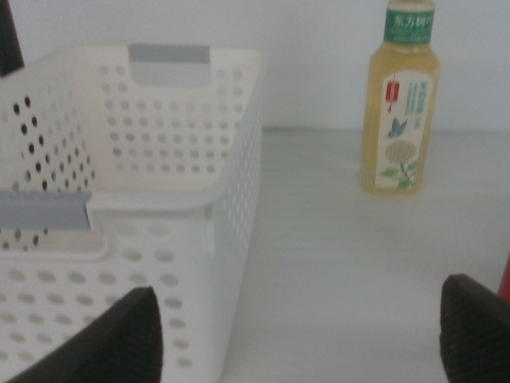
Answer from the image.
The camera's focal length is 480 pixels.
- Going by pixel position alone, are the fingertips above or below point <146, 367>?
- above
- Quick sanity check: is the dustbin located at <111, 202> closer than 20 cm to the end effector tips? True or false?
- true
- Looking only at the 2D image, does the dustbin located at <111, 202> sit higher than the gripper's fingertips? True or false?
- true
